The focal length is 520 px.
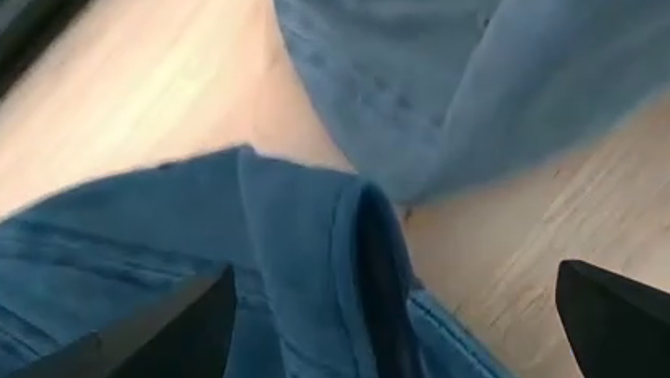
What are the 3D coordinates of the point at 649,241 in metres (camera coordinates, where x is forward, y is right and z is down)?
(0.149, 0.091, 0.015)

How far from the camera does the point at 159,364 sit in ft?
0.24

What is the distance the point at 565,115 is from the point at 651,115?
2.23 inches

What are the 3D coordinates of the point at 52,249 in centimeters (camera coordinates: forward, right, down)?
(15.9, -8.6, 1.8)

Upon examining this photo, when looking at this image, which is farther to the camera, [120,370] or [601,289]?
[601,289]

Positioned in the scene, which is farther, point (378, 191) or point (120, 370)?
point (378, 191)

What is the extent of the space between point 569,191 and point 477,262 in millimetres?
34

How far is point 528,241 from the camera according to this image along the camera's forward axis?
0.15 meters

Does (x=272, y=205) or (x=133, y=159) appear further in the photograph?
(x=133, y=159)

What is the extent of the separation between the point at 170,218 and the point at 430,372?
0.09 meters

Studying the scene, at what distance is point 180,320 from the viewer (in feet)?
0.26

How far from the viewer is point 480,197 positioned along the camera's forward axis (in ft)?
0.51

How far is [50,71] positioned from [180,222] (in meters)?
0.07

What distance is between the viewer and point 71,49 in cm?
17.7

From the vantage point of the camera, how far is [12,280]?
0.515 ft

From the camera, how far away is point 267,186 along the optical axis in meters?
0.12

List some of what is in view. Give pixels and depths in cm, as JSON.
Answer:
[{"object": "dark blue hat", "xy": [304, 327], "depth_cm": 11.9}]

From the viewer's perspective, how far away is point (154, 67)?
173 millimetres
